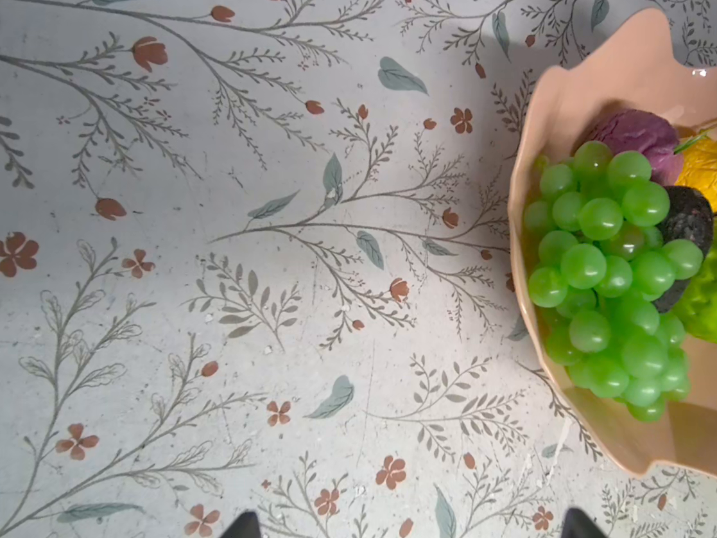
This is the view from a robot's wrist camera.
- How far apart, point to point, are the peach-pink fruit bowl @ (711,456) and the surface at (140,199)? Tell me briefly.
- They're about 32.7 centimeters apart.
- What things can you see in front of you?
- I can see a floral-patterned surface and a peach-pink bowl holding green grapes and purple, yellow, black and bright green items that look like artificial produce.
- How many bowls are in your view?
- There is one bowl in view.
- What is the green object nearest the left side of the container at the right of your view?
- It is a bunch of green grapes, probably artificial.
